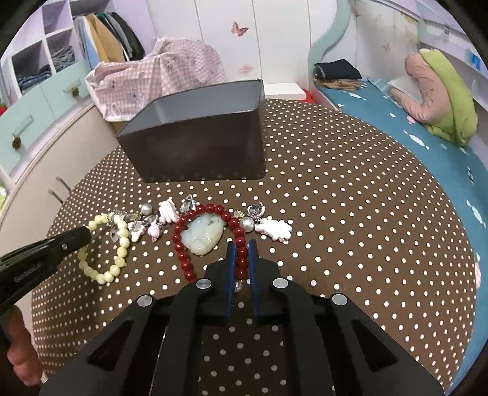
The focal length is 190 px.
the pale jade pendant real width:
35 millimetres
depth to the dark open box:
153 millimetres
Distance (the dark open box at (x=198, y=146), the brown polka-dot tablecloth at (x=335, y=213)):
126 millimetres
